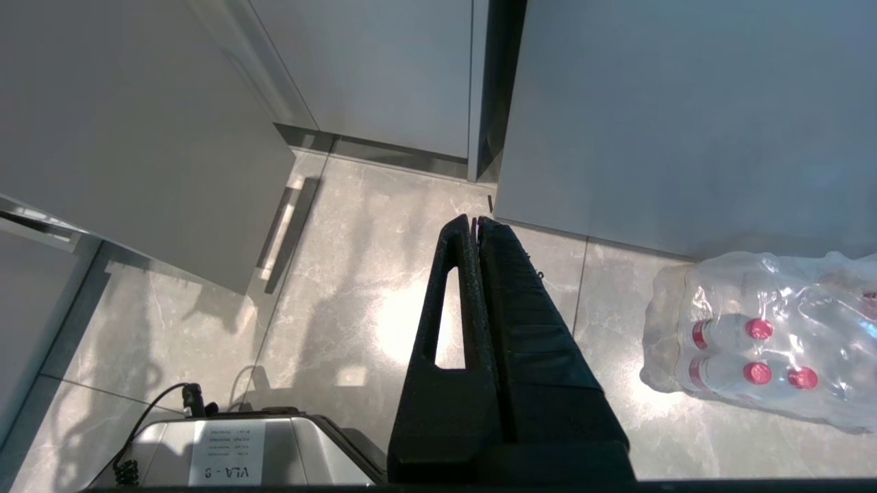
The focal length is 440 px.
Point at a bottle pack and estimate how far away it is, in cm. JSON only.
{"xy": [760, 342], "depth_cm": 64.2}
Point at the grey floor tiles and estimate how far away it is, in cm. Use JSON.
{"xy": [355, 273], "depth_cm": 88.2}
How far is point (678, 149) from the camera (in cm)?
53.2
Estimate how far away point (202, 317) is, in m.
0.874
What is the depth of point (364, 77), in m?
0.684
